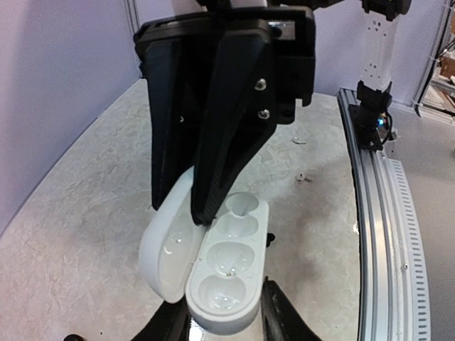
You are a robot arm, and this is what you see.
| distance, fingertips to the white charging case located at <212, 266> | 2 cm |
